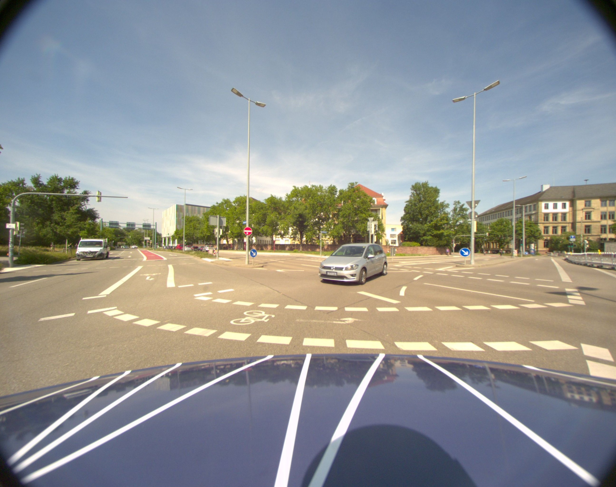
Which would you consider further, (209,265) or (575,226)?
(575,226)

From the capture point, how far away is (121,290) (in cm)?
812

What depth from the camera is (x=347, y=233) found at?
69186 millimetres

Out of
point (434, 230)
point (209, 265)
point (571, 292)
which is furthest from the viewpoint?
point (434, 230)

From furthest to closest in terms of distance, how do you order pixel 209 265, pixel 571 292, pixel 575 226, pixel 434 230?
pixel 575 226, pixel 434 230, pixel 209 265, pixel 571 292

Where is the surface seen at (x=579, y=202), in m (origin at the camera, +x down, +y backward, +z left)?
(-14.58, -72.19, -90.09)

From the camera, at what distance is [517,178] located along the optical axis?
108ft

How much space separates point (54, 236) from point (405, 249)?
8190cm

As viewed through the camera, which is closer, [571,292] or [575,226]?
[571,292]

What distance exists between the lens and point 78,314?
541 cm

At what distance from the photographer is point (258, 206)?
62.3 metres

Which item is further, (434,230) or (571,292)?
(434,230)

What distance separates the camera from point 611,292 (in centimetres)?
713

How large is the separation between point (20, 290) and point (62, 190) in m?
66.5

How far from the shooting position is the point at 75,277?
11.7 metres

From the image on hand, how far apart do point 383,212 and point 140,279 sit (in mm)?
68159

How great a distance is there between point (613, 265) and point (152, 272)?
30828mm

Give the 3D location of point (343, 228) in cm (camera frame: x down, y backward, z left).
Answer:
(-476, -5815, -913)

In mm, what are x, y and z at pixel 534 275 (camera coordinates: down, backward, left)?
(1534, -11275, -11753)

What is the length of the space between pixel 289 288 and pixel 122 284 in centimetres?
756

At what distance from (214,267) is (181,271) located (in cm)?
229

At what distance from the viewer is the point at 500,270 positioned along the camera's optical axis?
536 inches

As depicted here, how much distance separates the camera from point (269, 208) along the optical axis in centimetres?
6552
